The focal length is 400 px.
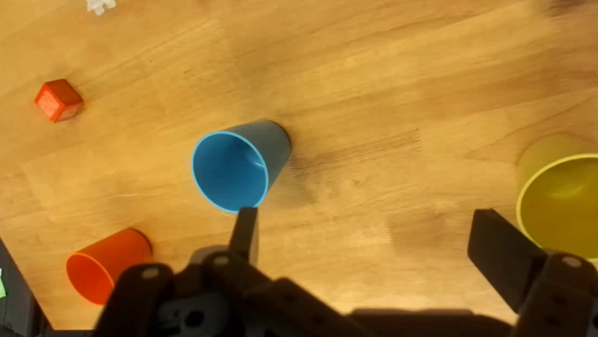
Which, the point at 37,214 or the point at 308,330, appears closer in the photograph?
the point at 308,330

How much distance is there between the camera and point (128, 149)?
0.491m

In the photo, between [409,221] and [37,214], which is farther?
[37,214]

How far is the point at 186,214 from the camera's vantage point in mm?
495

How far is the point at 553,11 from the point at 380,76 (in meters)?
0.132

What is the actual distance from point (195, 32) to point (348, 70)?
0.162 meters

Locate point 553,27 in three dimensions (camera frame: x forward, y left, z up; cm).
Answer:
(30.3, -18.8, 10.4)

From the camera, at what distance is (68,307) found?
2.191 ft

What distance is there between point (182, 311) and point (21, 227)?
668 mm

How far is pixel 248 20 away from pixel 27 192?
456 millimetres

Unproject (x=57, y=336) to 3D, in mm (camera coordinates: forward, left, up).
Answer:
(1775, 1105, -767)

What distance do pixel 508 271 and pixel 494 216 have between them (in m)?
0.021

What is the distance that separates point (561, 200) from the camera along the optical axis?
0.336 meters

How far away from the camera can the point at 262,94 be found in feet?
1.320

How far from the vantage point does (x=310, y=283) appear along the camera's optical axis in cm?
46.7

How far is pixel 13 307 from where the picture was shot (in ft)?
4.631

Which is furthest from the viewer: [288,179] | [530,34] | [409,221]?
[288,179]

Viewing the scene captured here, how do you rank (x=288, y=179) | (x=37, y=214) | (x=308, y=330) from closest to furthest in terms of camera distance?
(x=308, y=330)
(x=288, y=179)
(x=37, y=214)

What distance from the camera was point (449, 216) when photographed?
1.252 feet

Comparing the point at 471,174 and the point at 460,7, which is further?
the point at 471,174

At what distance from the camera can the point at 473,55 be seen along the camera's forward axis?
327 mm

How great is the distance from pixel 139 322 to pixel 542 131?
1.123 ft

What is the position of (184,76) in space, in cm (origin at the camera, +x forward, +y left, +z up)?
(42.7, 12.4, 9.9)
